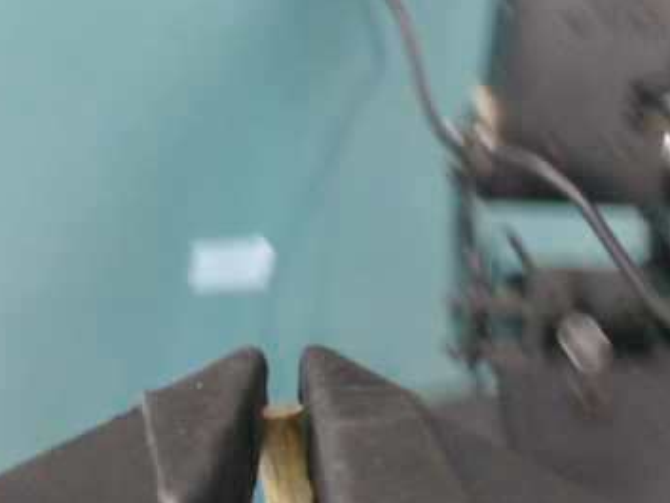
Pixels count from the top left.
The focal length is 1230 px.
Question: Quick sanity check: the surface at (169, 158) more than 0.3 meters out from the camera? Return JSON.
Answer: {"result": true}

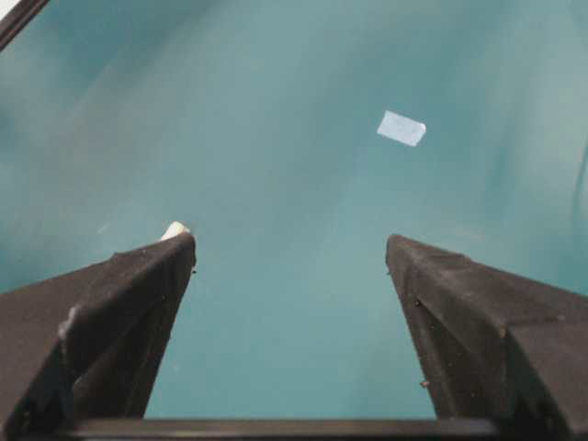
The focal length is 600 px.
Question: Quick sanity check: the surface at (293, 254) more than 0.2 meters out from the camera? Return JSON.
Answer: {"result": true}

